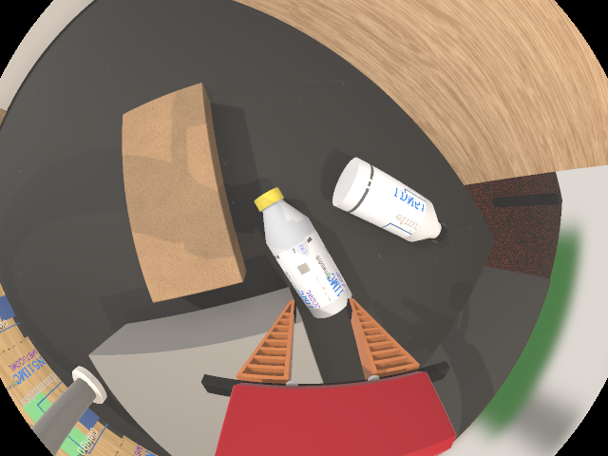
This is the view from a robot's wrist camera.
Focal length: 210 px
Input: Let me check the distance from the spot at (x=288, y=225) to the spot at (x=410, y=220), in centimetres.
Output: 14
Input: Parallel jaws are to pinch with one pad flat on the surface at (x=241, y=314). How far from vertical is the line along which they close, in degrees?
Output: 90
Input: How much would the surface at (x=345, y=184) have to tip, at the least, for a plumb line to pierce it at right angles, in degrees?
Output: 90
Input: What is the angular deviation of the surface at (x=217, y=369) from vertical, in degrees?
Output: 90
